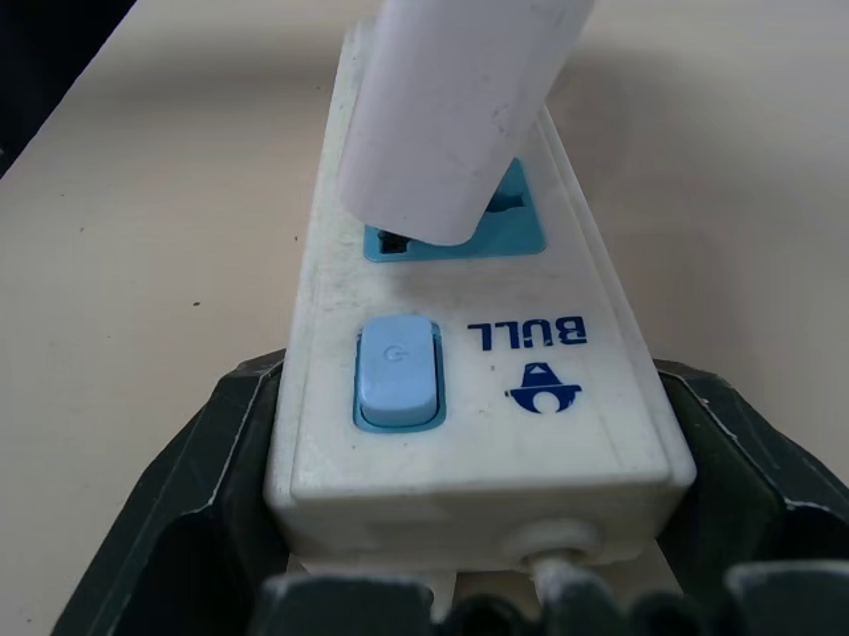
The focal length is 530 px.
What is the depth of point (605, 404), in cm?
6.9
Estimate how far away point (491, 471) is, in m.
0.07
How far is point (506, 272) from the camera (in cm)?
8.6
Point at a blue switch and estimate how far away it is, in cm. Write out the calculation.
Location: (395, 396)
Opposite edges: (357, 372), (437, 372)
Span in the image = 437 - 357 = 80 px
Actual span ~ 1.1 cm
Distance from the camera = focal length * actual span / span in the image = 530 * 1.1 / 80 = 7.3 cm
